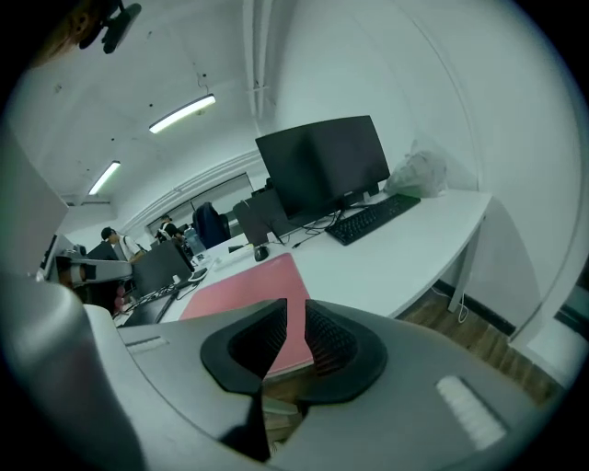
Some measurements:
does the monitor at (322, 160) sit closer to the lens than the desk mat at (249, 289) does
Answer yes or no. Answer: No
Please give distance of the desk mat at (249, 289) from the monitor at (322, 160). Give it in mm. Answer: About 566 millimeters, straight-line.
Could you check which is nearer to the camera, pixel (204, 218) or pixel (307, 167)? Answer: Pixel (307, 167) is closest.
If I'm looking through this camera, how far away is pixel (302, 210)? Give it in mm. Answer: Pixel (302, 210) sits about 575 millimeters away.
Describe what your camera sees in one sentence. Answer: A fisheye view over your black-tipped gripper shows an office with a white desk holding a pink mat, a keyboard, a mouse and a dark curved monitor, with people and more screens in the background.
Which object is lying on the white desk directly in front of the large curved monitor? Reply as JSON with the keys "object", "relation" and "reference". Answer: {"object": "black keyboard", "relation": "in front of", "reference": "large curved monitor"}
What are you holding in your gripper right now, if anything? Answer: Nothing, the gripper looks empty.
